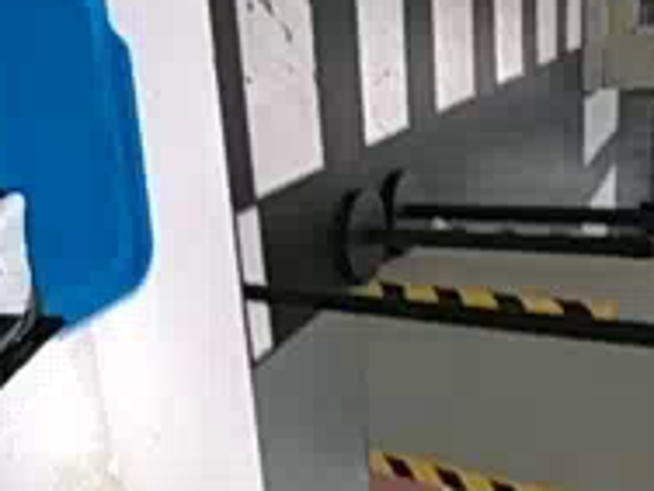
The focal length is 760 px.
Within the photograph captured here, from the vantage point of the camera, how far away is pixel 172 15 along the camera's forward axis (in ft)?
1.57

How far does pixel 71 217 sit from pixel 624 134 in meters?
8.70

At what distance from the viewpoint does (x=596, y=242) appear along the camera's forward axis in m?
2.28

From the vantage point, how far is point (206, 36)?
20.21 inches

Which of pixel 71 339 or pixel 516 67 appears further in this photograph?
pixel 516 67

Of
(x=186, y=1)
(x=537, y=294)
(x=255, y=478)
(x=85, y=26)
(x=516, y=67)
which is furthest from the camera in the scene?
(x=516, y=67)

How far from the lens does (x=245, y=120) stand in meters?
1.95

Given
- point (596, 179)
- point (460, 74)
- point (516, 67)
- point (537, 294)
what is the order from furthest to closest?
point (596, 179), point (516, 67), point (460, 74), point (537, 294)

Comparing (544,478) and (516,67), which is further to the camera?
(516,67)

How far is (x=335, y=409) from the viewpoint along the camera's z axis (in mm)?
2546

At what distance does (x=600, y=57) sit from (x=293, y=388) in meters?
5.09

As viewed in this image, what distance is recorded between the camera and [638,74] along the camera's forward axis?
6392 millimetres

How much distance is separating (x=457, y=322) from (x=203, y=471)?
1.18 m

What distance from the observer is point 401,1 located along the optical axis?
283.2cm

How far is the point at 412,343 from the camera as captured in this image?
2.60m

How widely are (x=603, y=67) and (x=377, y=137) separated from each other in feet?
14.25

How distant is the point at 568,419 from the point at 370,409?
0.66 metres

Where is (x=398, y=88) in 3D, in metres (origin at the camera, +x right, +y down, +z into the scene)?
(0.251, -0.581, 2.871)

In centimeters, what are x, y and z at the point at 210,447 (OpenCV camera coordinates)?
(-8.7, 14.9, 54.6)

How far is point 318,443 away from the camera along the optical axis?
246.1cm

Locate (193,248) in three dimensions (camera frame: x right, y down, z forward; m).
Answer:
(-0.093, 0.002, 0.512)

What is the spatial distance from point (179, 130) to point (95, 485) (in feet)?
0.76

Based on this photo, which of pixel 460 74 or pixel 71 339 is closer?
pixel 71 339
